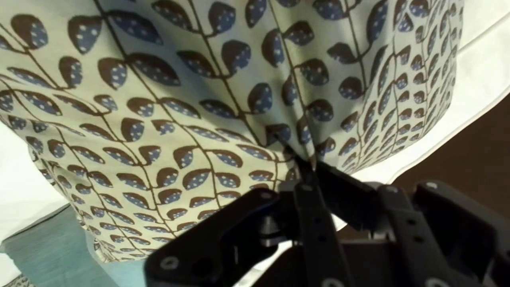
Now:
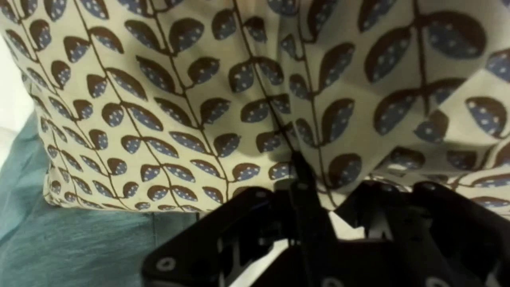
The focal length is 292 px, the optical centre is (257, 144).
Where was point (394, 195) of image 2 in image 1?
on the gripper
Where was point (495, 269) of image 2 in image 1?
on the gripper
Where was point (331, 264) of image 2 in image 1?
on the gripper
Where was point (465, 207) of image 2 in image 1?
on the gripper
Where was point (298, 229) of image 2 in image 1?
on the gripper
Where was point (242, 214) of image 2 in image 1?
on the gripper
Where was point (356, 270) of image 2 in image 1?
on the gripper
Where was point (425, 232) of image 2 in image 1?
on the gripper
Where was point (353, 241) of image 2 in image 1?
on the gripper
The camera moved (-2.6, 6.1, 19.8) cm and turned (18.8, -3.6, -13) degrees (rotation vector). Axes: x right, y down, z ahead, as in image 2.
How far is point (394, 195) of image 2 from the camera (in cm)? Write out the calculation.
In image 1: it moves with the camera, so can't triangulate
Estimated depth ≈ 11.7 cm
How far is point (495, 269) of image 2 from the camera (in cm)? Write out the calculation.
In image 1: it moves with the camera, so can't triangulate
Estimated depth ≈ 9.0 cm
